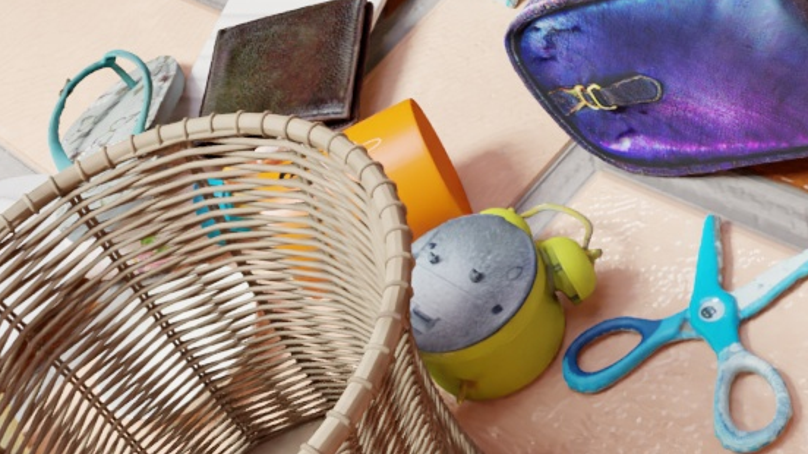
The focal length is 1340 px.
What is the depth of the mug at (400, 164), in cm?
74.9
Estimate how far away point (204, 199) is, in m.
0.80
